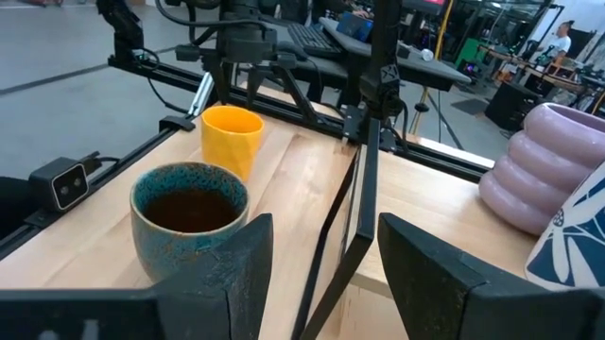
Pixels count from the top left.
How far must the jaws travel forward to reach the level of the dark mug near (190, 198) in cm? No need to be exact. Number only.
19
Measure the sideways offset of the dark mug near (190, 198) from the jaws. I need it in cm. No need to be exact. Number only. Use signs: + is right.
-12
From the tips of the fingers, how far forward along the approach axis is the speckled mug near (168, 248) in cm? No need to be exact. Number only.
10
